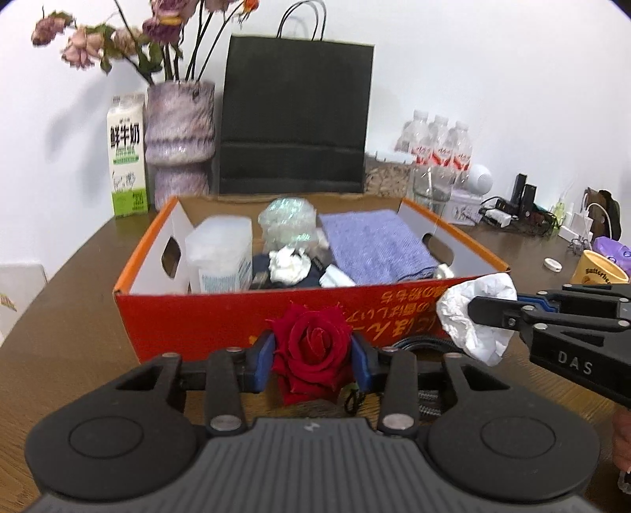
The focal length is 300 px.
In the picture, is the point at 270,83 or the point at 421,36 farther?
the point at 421,36

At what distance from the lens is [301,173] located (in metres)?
0.503

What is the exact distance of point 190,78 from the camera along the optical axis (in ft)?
1.274

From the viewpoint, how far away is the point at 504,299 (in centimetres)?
15.7

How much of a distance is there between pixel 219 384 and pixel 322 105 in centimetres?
48.6

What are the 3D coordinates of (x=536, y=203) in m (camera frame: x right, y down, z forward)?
(0.751, -0.203, 0.764)

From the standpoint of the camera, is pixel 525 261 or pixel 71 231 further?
pixel 71 231

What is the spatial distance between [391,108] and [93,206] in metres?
0.727

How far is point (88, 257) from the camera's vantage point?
1.093ft

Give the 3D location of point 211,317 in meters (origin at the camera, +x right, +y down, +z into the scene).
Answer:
(-0.064, 0.034, 0.177)

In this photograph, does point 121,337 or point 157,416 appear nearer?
point 157,416

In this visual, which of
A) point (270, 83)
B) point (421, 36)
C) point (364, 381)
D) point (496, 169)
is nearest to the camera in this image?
point (364, 381)

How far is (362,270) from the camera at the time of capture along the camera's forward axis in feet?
0.926

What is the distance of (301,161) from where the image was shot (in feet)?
1.617

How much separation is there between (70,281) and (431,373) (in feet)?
1.293

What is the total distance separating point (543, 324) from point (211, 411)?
5.94 inches

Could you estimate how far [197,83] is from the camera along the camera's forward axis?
0.392 m

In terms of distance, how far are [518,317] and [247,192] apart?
17.96 inches

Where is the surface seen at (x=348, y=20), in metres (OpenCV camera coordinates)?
(0.074, -0.515, 0.461)

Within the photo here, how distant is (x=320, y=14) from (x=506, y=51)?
20.72 inches

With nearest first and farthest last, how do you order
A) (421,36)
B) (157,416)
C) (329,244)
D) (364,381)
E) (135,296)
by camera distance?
(157,416) < (364,381) < (135,296) < (329,244) < (421,36)

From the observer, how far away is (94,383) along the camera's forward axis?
0.551 feet

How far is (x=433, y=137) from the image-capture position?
1.942 ft
